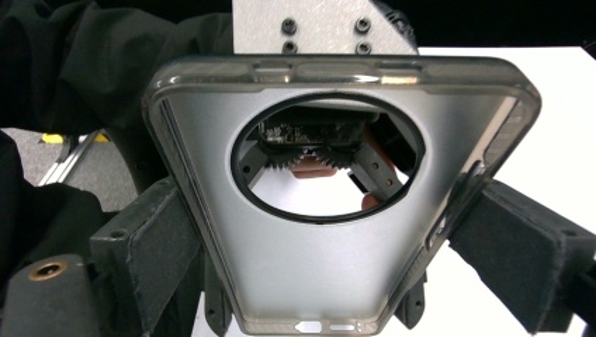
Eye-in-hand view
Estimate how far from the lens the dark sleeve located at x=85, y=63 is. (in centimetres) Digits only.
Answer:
27.6
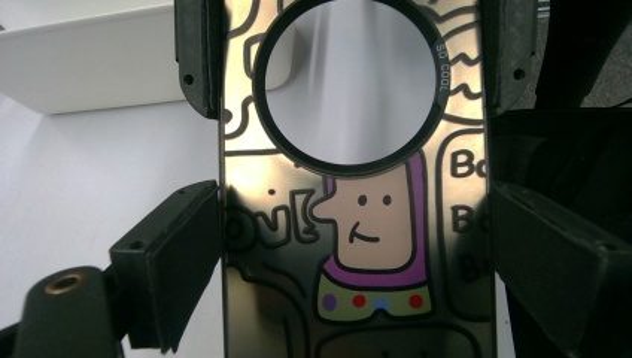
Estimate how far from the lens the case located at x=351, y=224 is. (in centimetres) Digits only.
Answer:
8.7
